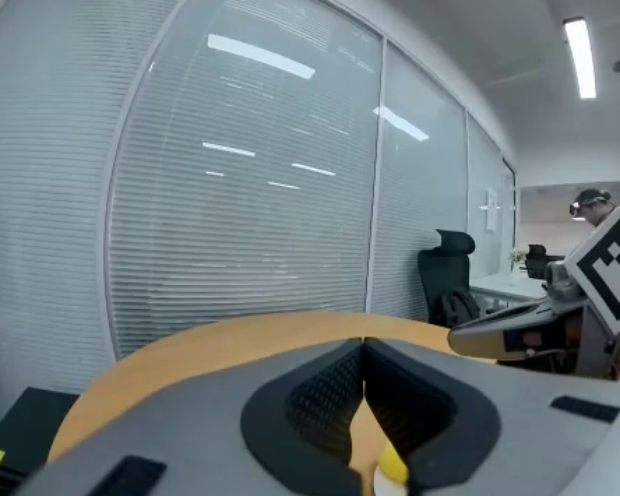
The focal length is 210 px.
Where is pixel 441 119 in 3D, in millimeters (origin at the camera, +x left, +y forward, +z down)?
(-965, 1237, -1002)

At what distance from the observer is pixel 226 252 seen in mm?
767

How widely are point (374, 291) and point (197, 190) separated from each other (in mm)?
915

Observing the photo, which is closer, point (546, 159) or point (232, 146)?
point (232, 146)

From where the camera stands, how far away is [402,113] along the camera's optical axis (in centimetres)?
105.7

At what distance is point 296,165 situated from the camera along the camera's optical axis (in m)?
0.841

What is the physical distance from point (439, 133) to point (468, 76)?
1.247 meters

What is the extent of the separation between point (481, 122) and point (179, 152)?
2.597 meters

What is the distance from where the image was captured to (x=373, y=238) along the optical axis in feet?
3.370

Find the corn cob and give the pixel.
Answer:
(394, 468)

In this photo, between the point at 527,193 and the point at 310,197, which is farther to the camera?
the point at 527,193

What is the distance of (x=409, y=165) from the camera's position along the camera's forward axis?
111.1 cm

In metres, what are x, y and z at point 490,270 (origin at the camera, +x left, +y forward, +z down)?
(-2.036, 1.844, 0.288)

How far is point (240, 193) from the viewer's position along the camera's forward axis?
0.768 metres

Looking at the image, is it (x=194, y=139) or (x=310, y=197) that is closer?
(x=194, y=139)

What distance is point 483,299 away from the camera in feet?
4.314

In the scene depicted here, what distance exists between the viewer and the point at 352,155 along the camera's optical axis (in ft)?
3.096

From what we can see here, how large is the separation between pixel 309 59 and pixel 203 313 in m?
1.168
